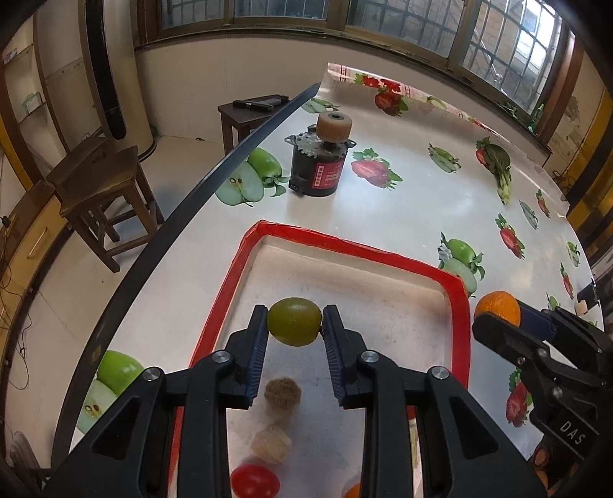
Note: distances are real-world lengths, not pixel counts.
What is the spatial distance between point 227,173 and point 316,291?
6.09 inches

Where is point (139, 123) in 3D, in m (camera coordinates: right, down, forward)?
(-1.145, -0.942, 1.279)

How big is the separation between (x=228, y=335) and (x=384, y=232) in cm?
18.8

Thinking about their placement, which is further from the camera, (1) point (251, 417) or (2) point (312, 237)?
(2) point (312, 237)

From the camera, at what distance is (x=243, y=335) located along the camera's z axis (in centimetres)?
9.3

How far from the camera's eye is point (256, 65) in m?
1.018

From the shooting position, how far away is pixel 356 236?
23.8cm

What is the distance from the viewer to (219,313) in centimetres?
15.6

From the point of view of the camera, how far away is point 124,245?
90.8 cm

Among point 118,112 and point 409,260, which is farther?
point 118,112

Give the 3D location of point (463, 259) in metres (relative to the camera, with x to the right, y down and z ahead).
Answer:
(0.206, 0.010, 0.235)

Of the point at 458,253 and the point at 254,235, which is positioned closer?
the point at 254,235

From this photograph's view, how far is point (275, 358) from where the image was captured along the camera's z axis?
0.536 ft

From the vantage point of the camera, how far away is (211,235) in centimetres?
20.2

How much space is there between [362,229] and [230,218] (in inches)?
5.34

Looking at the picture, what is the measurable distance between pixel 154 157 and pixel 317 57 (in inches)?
53.04

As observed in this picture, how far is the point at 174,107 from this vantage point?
1.367 metres
